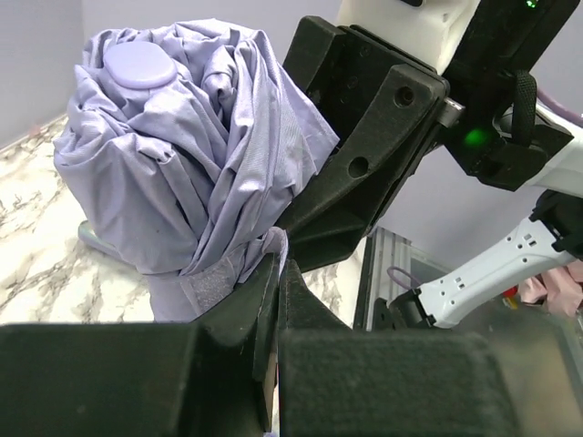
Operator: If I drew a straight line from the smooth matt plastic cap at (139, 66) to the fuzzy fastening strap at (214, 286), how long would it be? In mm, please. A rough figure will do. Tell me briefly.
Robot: 74 mm or so.
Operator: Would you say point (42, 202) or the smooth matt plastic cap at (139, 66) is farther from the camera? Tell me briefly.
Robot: Probably point (42, 202).
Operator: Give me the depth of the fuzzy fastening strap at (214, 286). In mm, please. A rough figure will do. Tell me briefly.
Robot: Around 127 mm.
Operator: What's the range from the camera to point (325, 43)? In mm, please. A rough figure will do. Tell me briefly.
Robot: About 155 mm from the camera.
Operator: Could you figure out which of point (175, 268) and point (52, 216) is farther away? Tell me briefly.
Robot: Point (52, 216) sits farther back.
